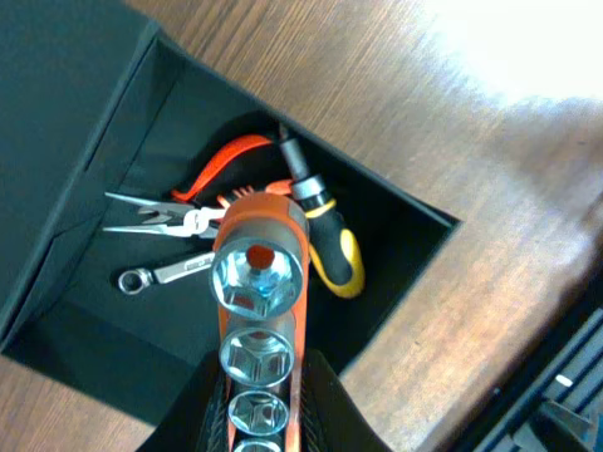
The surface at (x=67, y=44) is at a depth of 0.19 m.
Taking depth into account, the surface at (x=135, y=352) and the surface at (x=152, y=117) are 0.17 m apart.
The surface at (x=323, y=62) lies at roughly 0.27 m from the camera.
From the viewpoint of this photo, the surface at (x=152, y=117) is 0.26 m away.
